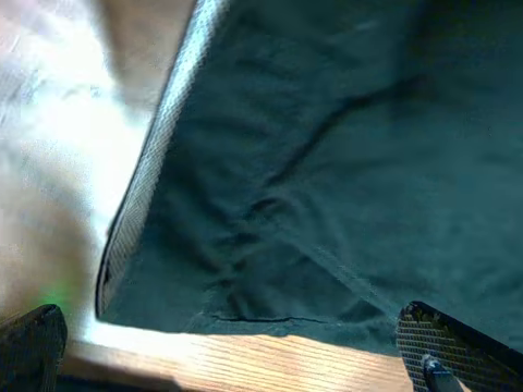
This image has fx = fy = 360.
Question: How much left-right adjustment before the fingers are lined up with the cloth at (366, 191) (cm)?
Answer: right 6.0

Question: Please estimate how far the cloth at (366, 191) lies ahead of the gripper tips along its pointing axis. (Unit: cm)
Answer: 7.2

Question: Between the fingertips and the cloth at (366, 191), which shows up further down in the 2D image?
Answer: the fingertips

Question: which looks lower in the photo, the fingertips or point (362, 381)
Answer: point (362, 381)

